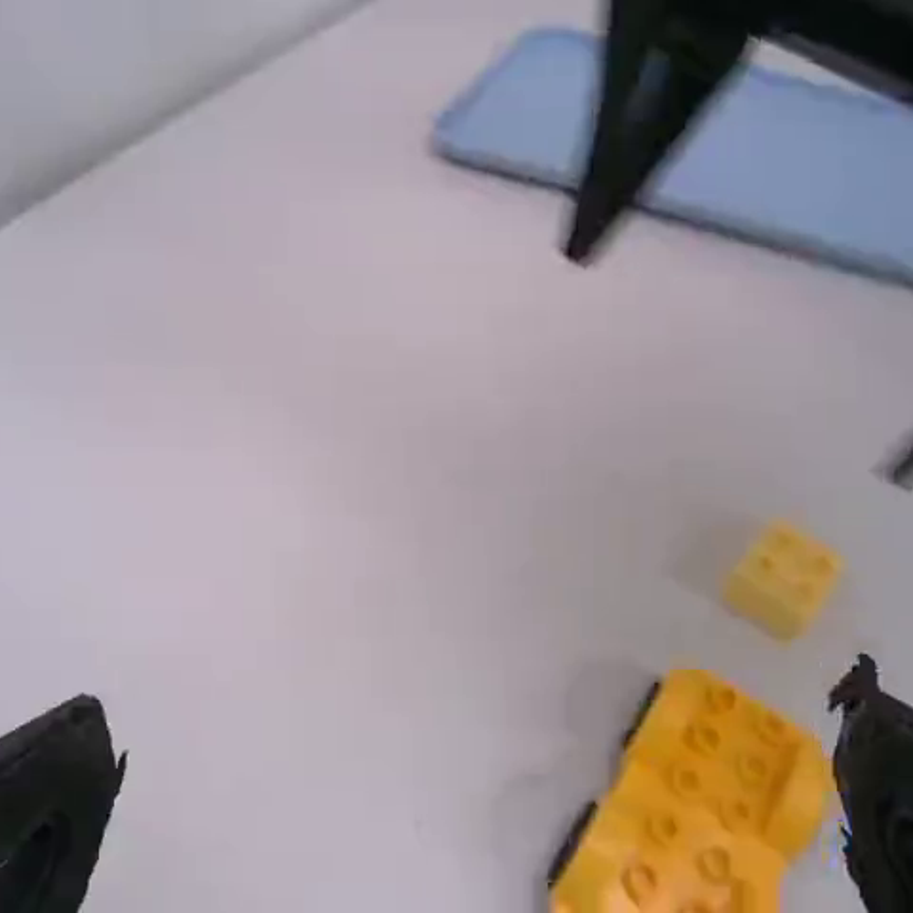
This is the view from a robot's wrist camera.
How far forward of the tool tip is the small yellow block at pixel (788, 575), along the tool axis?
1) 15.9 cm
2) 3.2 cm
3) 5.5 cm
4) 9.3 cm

1

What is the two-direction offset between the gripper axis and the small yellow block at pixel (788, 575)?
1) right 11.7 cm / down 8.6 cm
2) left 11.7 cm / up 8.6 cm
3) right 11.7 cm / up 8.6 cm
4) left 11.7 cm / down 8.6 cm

1

